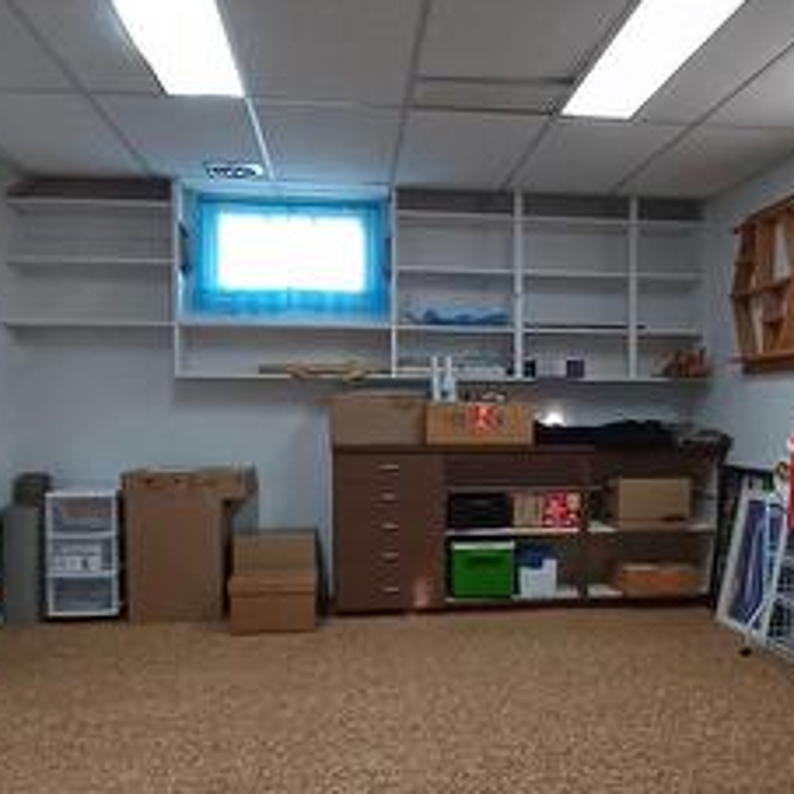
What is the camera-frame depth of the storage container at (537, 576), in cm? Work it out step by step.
Edges: (535, 544), (535, 600)
Real span parallel to the image plane ≈ 34.8 cm
Span in pixels = 600 - 544 = 56 px
Focal length ≈ 760 px
Depth = focal length · real span / span in pixels = 760 · 34.8 / 56 = 472.3 cm
